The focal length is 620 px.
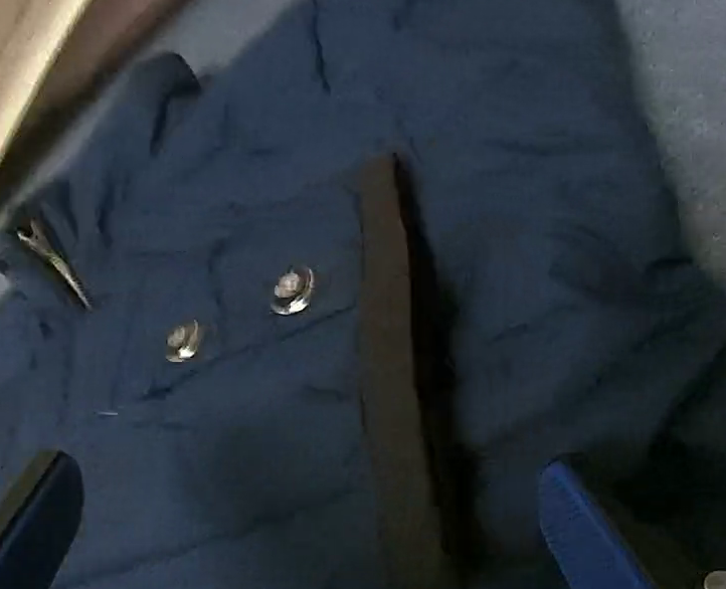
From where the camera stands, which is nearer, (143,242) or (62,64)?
(143,242)

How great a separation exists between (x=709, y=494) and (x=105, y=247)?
29.3 centimetres

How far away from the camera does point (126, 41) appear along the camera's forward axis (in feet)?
1.656

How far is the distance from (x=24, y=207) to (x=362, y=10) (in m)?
0.253

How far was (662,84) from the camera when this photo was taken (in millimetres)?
160

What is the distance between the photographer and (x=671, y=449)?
0.123 meters

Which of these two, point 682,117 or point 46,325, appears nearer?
point 682,117

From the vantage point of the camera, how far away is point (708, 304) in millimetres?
128

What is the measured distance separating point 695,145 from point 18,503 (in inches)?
6.87

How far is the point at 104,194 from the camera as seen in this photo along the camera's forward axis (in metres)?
0.320

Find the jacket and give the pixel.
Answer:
(345, 378)

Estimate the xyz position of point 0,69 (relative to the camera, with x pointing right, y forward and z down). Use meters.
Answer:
(-0.336, 0.489, -0.213)

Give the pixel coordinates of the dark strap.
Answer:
(400, 408)

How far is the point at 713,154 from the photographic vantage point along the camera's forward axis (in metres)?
0.144

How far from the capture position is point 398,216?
177mm

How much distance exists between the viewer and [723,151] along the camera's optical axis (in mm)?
142

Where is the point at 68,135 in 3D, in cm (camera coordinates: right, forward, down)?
(-25.6, 49.3, -14.1)

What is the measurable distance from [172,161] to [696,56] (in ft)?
0.762
